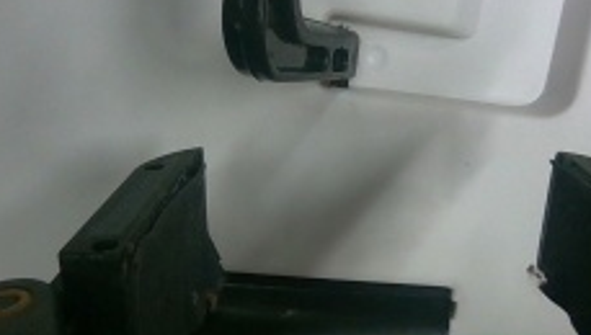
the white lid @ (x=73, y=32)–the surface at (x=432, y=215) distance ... 3 inches
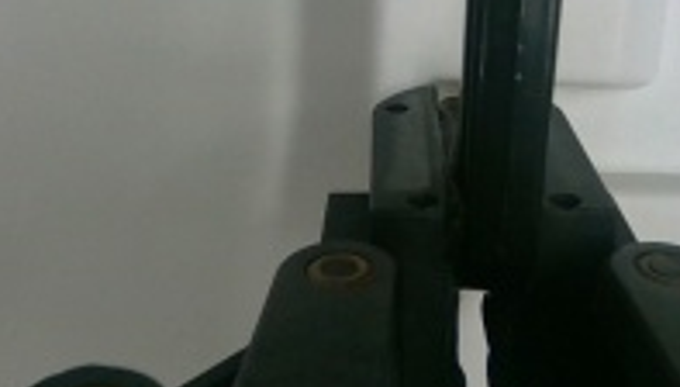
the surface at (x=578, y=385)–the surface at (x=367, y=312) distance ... 1 inch
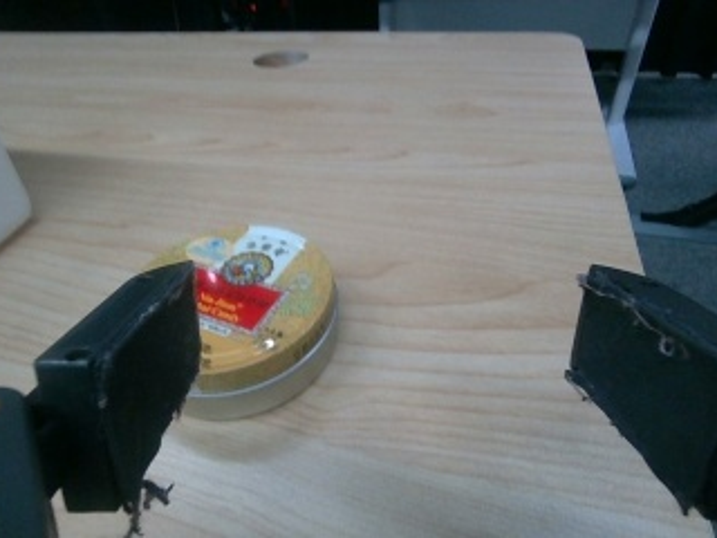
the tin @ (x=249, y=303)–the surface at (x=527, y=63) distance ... 13 inches
